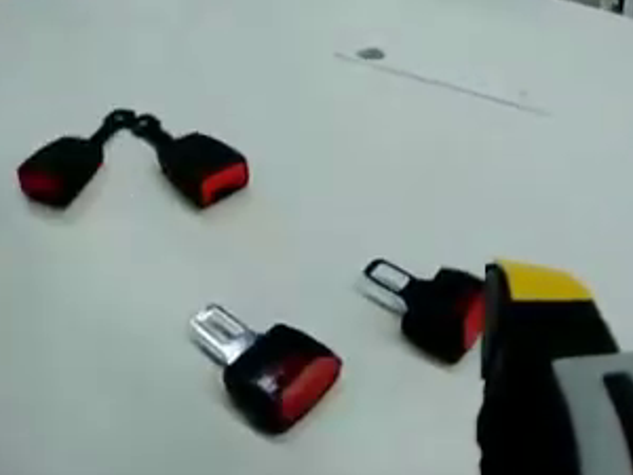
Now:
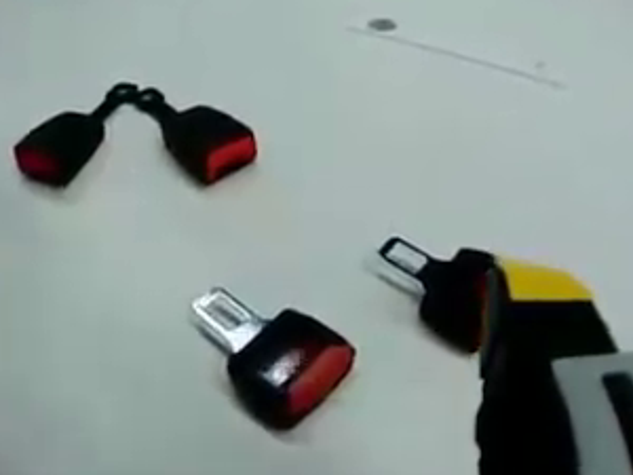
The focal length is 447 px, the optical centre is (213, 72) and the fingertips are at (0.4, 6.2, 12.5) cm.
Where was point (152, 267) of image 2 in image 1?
[151, 284]
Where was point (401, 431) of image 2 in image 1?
[386, 436]
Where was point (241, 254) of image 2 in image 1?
[236, 273]
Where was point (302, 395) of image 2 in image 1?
[293, 403]
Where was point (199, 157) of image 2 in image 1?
[194, 182]
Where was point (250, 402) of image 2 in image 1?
[244, 409]
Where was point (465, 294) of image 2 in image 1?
[445, 310]
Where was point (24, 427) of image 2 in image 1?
[22, 433]
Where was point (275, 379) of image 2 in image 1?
[267, 387]
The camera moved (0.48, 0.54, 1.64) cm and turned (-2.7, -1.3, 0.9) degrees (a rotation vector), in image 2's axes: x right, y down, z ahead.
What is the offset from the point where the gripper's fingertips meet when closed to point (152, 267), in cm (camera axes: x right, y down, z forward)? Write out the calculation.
In image 1: (151, 284)
Lens distortion: too large to triangulate
Depth by eye ~ 26.0 cm
Right of the camera ~ -3.8 cm
Down from the camera ~ 12.2 cm
From the fingertips = (right, down, depth) - fingertips = (-3.8, 12.2, 26.0) - (0.4, 6.2, 12.5) = (-4.2, 6.0, 13.5) cm
Between the fingers? no
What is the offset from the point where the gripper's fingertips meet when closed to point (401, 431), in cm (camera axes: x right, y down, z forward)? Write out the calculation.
In image 1: (386, 436)
Lens distortion: too large to triangulate
Depth by eye ~ 14.6 cm
Right of the camera ~ 9.0 cm
Down from the camera ~ 17.1 cm
From the fingertips = (right, down, depth) - fingertips = (9.0, 17.1, 14.6) - (0.4, 6.2, 12.5) = (8.6, 10.9, 2.1) cm
Between the fingers? no
